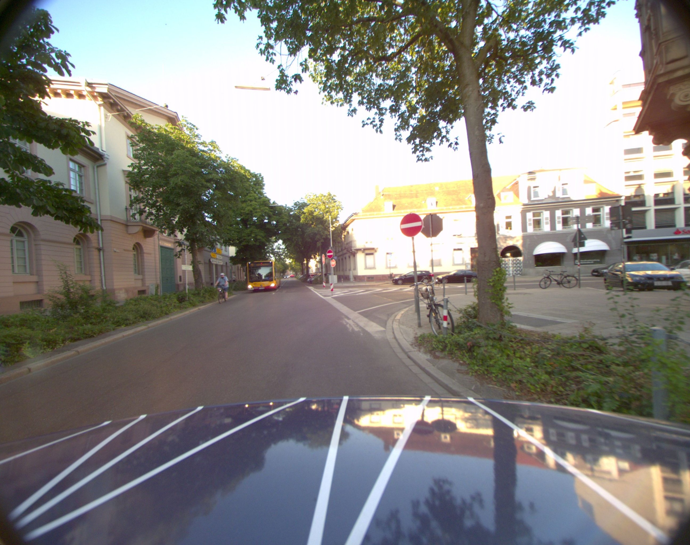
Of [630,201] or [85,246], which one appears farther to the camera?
[630,201]

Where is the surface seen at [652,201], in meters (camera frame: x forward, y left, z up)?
(26.13, -33.01, 7.92)

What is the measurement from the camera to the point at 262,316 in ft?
32.1

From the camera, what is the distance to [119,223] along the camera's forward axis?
1603 cm

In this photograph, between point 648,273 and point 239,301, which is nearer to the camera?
point 648,273

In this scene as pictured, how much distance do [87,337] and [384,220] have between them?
28.4 meters

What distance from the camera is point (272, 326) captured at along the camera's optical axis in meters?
7.65

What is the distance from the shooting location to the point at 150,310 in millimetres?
9893

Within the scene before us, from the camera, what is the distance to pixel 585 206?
89.3 ft

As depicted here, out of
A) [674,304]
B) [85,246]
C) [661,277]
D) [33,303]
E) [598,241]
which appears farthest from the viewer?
[598,241]

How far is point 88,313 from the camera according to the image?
8430 millimetres

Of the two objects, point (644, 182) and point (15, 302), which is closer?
point (15, 302)

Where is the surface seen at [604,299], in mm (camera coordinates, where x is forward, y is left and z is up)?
(8839, -9402, -877)

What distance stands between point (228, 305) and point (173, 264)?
588 inches

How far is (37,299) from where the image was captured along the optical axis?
11.3 meters

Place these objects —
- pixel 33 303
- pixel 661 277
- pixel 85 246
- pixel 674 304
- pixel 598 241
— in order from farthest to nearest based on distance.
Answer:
pixel 598 241
pixel 85 246
pixel 33 303
pixel 661 277
pixel 674 304

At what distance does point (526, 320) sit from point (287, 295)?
14963 millimetres

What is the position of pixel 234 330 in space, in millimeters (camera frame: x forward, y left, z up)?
(7462, 3456, -1709)

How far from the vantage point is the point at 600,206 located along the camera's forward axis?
1062 inches

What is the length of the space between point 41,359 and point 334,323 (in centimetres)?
666

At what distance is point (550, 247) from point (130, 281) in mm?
39191

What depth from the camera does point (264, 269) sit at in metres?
23.1

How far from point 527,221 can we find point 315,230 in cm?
2511
